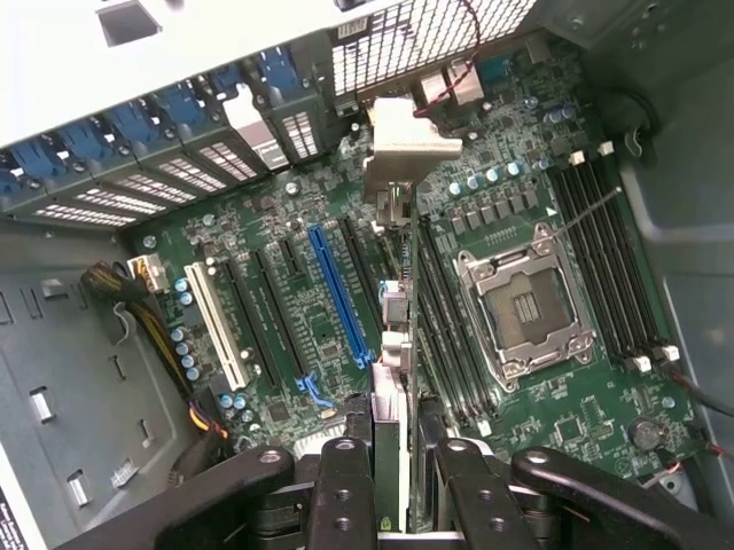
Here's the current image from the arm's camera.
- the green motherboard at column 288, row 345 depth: 30 centimeters
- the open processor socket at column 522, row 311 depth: 30 centimeters
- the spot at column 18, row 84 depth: 15 centimeters
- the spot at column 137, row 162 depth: 19 centimeters
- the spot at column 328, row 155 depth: 30 centimeters
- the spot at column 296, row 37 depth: 15 centimeters
